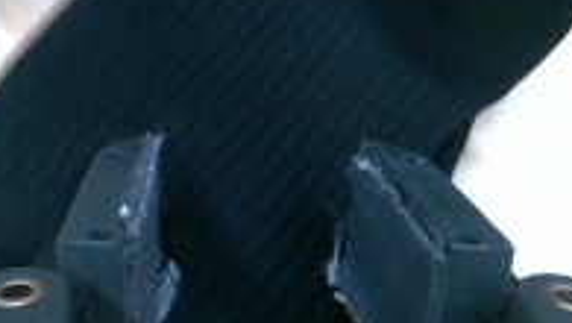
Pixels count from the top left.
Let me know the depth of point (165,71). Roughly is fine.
about 0.11 m
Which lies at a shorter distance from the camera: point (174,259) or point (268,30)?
point (174,259)
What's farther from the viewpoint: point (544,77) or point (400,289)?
point (544,77)
